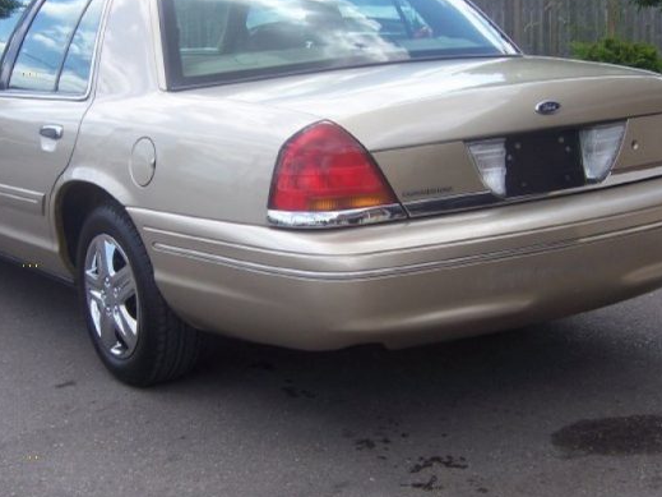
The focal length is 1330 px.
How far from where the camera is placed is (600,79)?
4671mm

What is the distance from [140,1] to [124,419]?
1615mm

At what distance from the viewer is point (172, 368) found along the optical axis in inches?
197

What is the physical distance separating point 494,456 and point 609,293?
69cm

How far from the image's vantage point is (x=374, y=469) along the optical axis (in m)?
4.29

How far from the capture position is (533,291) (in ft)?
14.1

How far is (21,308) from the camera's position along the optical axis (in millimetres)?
6340

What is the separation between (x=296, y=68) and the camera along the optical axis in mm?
4970

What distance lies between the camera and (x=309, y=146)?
4.15 meters

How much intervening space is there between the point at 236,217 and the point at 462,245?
28.7 inches

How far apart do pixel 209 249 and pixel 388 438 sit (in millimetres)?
887

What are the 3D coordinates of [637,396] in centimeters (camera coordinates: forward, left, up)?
(488, -110, -53)

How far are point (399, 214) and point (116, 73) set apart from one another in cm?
148

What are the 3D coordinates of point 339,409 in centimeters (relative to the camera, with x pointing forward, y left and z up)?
(485, -3, -58)

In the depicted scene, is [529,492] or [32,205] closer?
[529,492]

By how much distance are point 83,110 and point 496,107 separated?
5.49 feet

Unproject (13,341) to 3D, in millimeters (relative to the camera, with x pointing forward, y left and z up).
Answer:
(5800, 1388, -407)

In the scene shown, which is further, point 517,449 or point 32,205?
point 32,205

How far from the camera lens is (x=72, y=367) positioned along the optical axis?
213 inches

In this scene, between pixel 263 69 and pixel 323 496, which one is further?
pixel 263 69

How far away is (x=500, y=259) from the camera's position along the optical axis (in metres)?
4.22
